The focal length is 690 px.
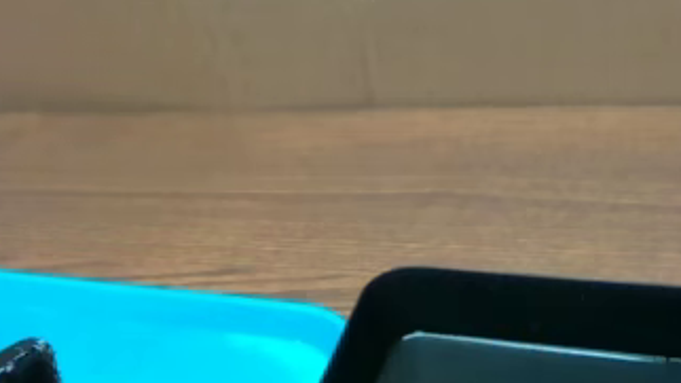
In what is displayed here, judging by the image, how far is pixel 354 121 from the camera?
637 millimetres

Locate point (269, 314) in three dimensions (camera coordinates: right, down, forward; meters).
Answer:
(-0.038, 0.067, 0.393)

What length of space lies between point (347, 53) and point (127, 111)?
0.860 feet

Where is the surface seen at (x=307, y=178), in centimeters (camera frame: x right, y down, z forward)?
(-2.5, -1.1, 55.4)

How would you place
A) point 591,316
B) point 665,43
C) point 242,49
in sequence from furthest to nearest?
point 242,49 → point 665,43 → point 591,316

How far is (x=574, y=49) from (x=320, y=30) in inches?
9.04

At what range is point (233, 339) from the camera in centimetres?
39.6

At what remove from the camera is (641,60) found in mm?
562

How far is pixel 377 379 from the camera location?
13.66 inches

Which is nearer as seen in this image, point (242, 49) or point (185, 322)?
point (185, 322)

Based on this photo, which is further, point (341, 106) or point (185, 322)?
point (341, 106)

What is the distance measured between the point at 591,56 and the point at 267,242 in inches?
12.55

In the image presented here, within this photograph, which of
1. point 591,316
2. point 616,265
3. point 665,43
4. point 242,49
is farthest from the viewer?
point 242,49

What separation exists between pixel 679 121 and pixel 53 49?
0.618 m

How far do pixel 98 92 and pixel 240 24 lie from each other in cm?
19.6

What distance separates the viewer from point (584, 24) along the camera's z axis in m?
0.558

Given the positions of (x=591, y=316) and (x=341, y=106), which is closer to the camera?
(x=591, y=316)

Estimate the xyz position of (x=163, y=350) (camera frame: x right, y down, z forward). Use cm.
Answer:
(-9.7, 8.7, 39.8)

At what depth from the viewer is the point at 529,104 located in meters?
0.613

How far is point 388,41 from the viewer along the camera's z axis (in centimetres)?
61.8

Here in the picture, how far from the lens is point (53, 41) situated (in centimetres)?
72.6

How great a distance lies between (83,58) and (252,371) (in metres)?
0.480

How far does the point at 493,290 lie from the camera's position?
34.9 cm
